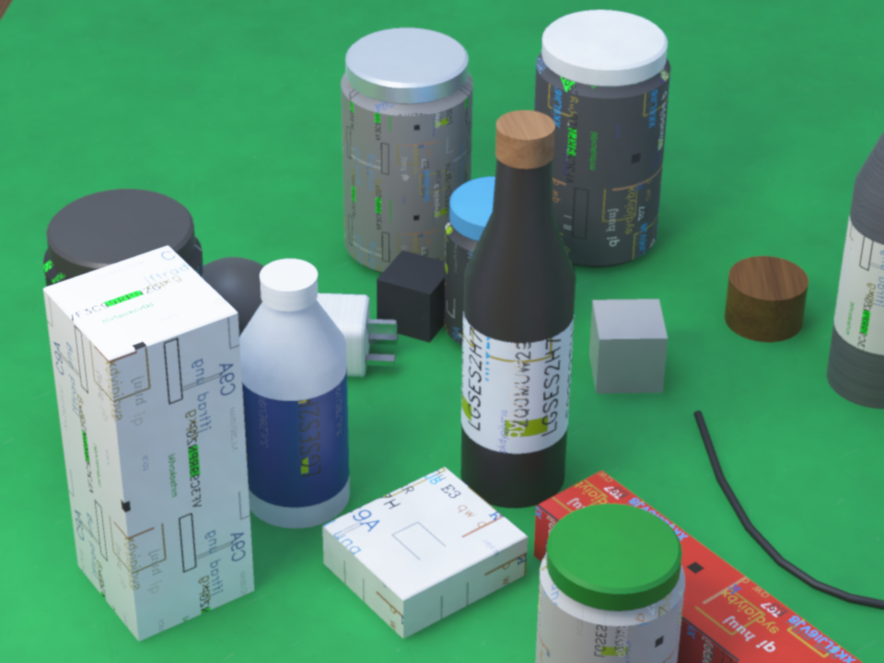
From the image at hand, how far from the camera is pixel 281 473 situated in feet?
3.690

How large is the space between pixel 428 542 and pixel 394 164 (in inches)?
11.61

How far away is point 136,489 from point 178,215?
0.591ft

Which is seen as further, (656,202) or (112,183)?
(112,183)

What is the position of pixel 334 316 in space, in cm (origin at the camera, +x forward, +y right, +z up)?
(124.5, -6.5, 0.9)

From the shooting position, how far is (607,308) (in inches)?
49.30

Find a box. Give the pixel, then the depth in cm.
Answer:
(153, 438), 100.7 cm

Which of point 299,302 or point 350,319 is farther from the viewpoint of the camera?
point 350,319

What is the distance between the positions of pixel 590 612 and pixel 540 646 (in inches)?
2.01

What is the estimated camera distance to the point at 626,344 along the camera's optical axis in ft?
4.032

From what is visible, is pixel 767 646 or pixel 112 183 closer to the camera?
pixel 767 646

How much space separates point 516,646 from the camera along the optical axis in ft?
3.520

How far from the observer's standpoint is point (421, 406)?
1.238 meters

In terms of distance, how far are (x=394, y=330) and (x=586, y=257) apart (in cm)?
16.2

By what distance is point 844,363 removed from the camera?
123.6 cm

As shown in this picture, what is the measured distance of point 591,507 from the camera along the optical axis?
101.7 cm

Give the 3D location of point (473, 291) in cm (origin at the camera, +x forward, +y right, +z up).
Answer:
(109.3, 1.7, 2.1)

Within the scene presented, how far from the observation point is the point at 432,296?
50.14 inches
